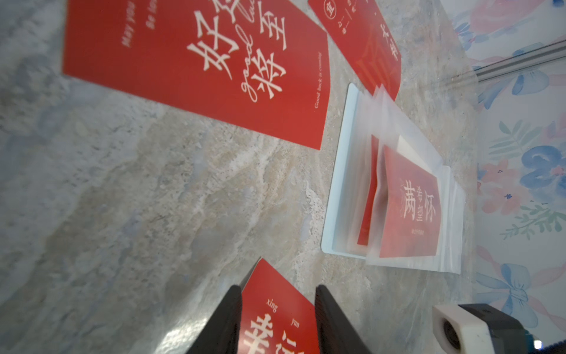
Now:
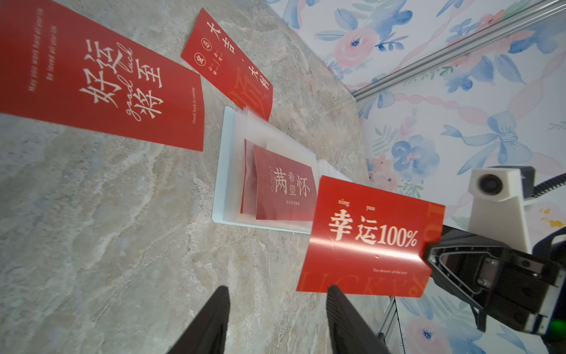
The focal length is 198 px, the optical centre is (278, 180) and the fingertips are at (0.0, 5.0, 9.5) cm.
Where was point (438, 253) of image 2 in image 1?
out of view
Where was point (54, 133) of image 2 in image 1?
[152, 117]
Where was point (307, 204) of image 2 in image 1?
[431, 234]
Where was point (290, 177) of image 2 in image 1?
[418, 195]
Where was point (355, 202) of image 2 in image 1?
out of view
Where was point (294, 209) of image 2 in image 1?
[418, 241]
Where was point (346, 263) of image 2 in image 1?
out of view
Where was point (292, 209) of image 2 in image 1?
[416, 241]
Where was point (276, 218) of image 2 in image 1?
[399, 255]
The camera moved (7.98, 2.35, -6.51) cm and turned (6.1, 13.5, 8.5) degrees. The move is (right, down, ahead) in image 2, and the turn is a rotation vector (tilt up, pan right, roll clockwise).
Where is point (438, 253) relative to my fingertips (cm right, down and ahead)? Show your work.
Match in image 1: out of view, so can't triangulate
Depth ≈ 19.1 cm
Right of the camera ≈ 15.5 cm
Down from the camera ≈ 6.6 cm
Offset = (right, down, depth) - fingertips = (15.5, 6.6, 19.1) - (0.0, 5.0, 9.5) = (15.5, 1.6, 9.6) cm
Is that point where the fingertips would close? no
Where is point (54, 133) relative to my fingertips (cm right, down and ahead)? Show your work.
Match in image 1: (152, 117)
Lens distortion: small
Without the rotation = (152, 117) rotated by (-6.1, -13.5, -8.5) degrees = (69, 155)
Parallax in y = 155 - 133 = 22 px
Pixels from centre = 155 - 180 = -25 px
Depth = (focal length · move down - pixels from centre · move ahead) / parallax = (198 · 2.35 - (-25) · (-6.51)) / 22 = (465.3 - 162.75) / 22 = 302.55 / 22 = 13.8 cm
Right of the camera ≈ -15.7 cm
Down from the camera ≈ -3.1 cm
Offset = (right, down, depth) - fingertips = (-15.7, -3.1, 13.8) - (0.0, 5.0, 9.5) = (-15.7, -8.1, 4.3) cm
Is that point where the fingertips would close? no
